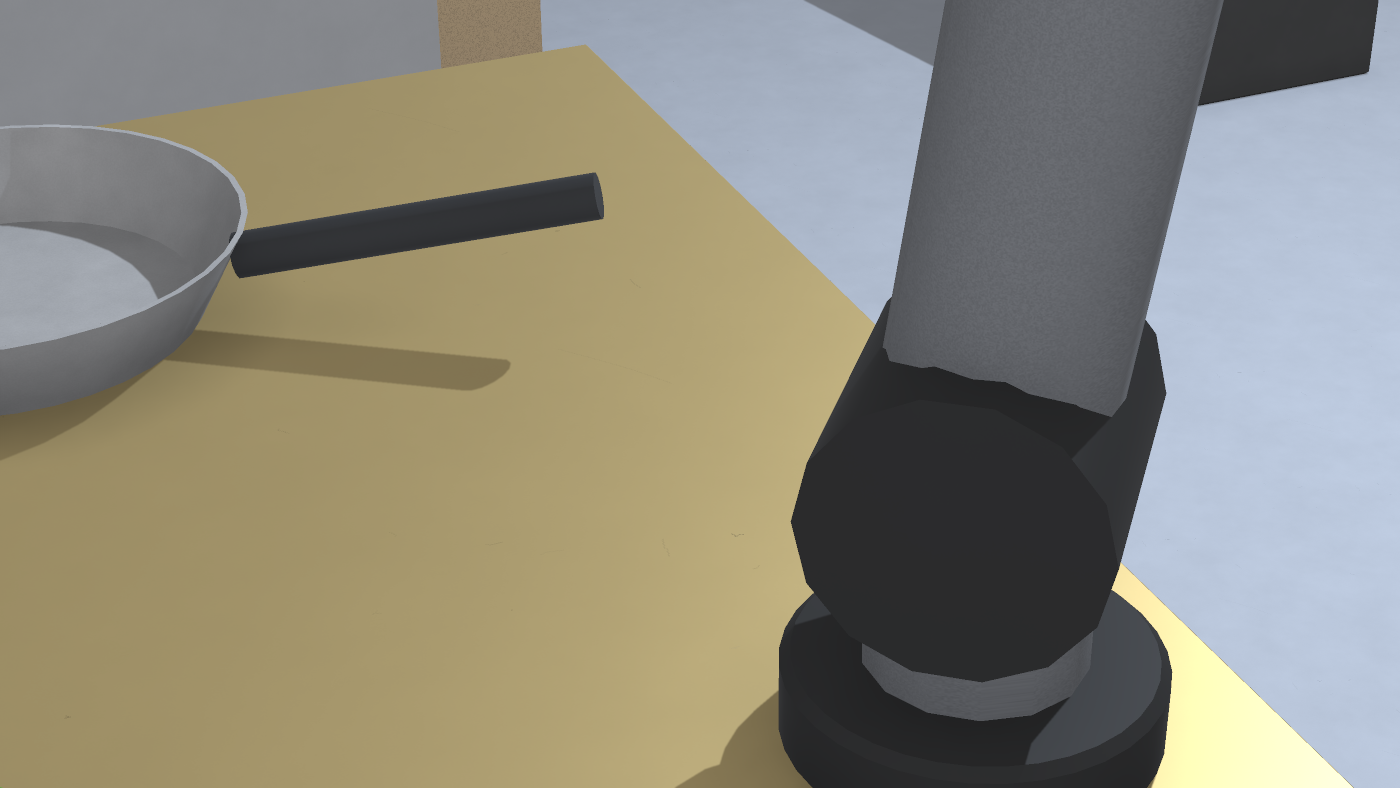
From the surface at (x=23, y=329), how far is the surface at (x=492, y=233)?
Answer:
8.8 inches.
28 inches: is the surface at (x=138, y=124) farther than that from the camera?
Answer:
Yes.
how far is the surface at (x=414, y=376) from the surface at (x=138, y=124) in real life
Answer:
13.2 inches.
Is the surface at (x=414, y=376) less than 100 inches away from where the picture was taken?
Answer:
Yes.
Tell me the distance between the camera and the surface at (x=492, y=233).
Answer:
44.4 inches.
Who's closer to the camera, the surface at (x=1285, y=507) or the surface at (x=23, y=329)?
Answer:
The surface at (x=23, y=329).
How far off is the surface at (x=899, y=635) from whoever took this picture?
Answer:
31.8 inches.
Guess how far the surface at (x=332, y=261) is from the lens.
Answer:
44.8 inches.
